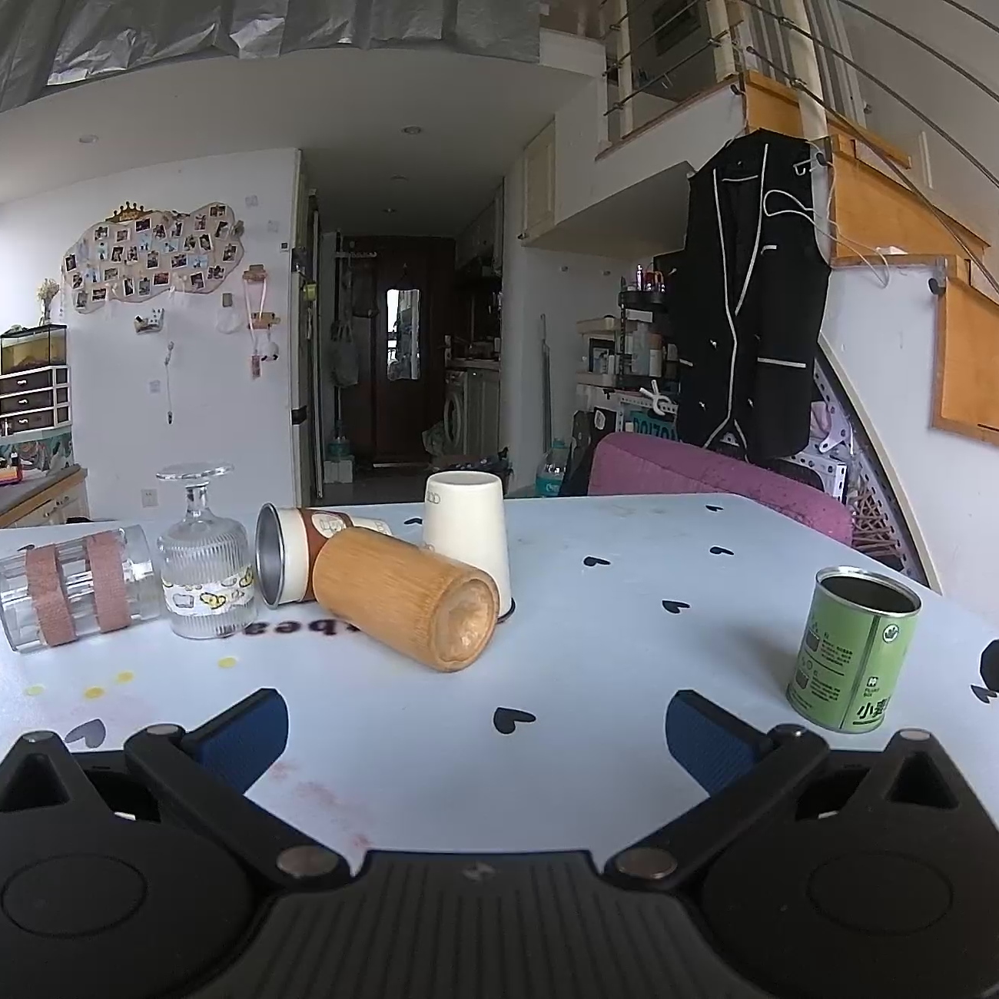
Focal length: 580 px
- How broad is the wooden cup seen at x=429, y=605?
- About 6.4cm, judging by the image.
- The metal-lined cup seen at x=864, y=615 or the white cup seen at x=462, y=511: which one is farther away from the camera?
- That's the white cup.
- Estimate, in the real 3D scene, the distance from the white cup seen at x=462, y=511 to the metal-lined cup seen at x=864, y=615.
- My estimate is 27.3cm.
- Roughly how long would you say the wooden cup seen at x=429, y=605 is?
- Roughly 13.4cm.
